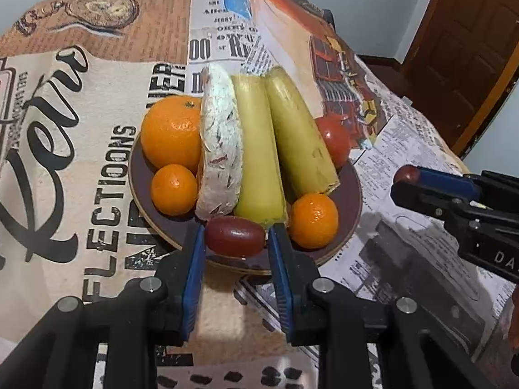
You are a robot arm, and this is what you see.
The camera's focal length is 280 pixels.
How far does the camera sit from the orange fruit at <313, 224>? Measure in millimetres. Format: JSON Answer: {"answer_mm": 170}
